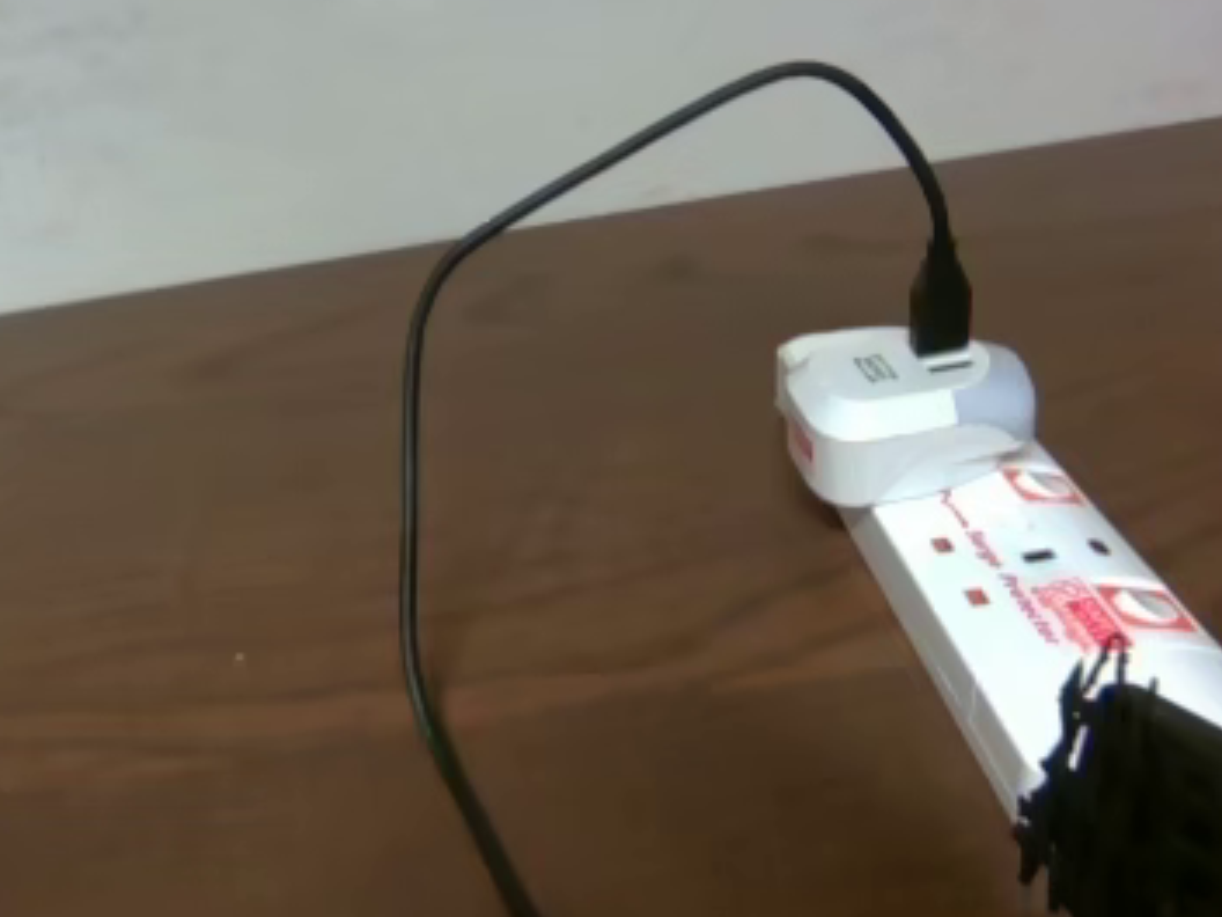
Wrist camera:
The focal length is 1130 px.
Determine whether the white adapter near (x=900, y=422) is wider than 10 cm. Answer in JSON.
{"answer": false}
